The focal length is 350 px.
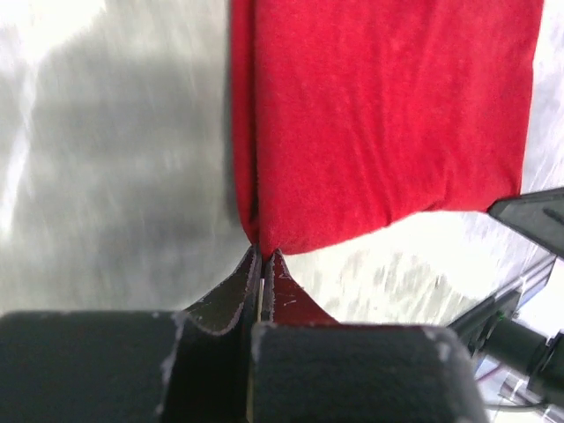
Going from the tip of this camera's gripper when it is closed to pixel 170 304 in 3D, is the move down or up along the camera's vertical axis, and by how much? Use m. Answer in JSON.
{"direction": "down", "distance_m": 0.023}

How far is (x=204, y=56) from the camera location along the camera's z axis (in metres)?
0.131

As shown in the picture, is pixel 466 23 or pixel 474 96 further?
pixel 474 96

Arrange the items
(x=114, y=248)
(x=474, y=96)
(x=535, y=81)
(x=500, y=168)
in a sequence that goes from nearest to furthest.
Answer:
(x=114, y=248) < (x=474, y=96) < (x=500, y=168) < (x=535, y=81)

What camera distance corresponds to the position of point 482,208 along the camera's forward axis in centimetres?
27.4

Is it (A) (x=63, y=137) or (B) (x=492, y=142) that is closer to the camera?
(A) (x=63, y=137)

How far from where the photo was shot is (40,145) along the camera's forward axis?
0.353ft

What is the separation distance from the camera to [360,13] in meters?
0.170

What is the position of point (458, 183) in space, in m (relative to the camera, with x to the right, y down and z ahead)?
(0.130, -0.022, 0.251)

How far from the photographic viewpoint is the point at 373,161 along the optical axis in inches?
7.73

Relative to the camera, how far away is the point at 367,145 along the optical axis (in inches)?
7.54

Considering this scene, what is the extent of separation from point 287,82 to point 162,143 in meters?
0.062

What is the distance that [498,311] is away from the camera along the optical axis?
468 millimetres

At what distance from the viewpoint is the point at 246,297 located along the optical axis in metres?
0.090

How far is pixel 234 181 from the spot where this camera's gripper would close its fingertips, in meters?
0.036

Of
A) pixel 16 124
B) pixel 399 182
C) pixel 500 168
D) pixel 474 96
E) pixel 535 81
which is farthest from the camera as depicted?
pixel 535 81

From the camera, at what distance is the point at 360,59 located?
17.7 centimetres

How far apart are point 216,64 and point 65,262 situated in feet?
0.304

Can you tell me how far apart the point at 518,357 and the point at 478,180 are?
0.297 m

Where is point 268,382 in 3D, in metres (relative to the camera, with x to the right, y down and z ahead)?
(-0.001, 0.015, 0.030)

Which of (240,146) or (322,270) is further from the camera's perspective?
(322,270)

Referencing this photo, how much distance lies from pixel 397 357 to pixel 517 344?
51.2cm

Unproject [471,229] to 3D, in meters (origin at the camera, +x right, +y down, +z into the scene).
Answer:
(0.195, 0.016, 0.349)

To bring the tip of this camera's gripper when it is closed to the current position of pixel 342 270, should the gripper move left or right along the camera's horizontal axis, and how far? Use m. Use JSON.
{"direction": "right", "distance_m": 0.047}

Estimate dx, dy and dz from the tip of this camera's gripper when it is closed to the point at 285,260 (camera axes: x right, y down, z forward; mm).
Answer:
(9, 8, 44)

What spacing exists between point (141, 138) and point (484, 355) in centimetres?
54.9

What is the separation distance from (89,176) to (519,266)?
0.586 m
